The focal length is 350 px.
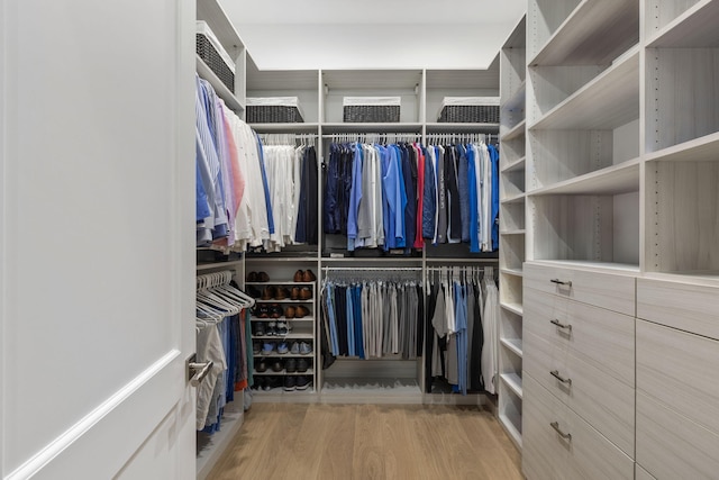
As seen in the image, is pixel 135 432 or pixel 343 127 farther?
pixel 343 127

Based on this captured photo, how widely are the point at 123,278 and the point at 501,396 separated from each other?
2.43m

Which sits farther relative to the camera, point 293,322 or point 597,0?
point 293,322

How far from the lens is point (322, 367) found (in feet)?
8.73

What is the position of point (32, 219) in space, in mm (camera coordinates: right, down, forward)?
(-385, -24, 407)

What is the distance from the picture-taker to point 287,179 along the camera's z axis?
8.23 ft

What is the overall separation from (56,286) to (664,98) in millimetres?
1552

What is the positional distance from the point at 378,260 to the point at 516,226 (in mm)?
1040

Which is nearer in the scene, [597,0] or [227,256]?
[597,0]

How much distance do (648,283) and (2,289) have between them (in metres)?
1.37

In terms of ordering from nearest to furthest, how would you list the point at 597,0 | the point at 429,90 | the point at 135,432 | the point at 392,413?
the point at 135,432, the point at 597,0, the point at 392,413, the point at 429,90

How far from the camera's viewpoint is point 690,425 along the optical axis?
2.86ft

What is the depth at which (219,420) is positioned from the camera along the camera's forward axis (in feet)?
6.57

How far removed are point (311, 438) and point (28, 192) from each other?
2177 mm

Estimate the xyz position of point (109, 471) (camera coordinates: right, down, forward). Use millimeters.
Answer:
(-379, 351, 526)

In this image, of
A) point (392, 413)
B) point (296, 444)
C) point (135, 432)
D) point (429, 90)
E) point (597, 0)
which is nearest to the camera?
point (135, 432)

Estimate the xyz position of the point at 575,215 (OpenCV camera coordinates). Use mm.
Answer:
(1166, -133, 1868)

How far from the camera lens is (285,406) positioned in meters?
2.57

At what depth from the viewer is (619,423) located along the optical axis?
111 centimetres

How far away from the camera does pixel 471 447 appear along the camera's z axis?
2070 mm

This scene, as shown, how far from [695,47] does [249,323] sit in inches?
99.7

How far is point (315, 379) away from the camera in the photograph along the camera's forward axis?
2.62m

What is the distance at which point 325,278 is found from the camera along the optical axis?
8.93ft
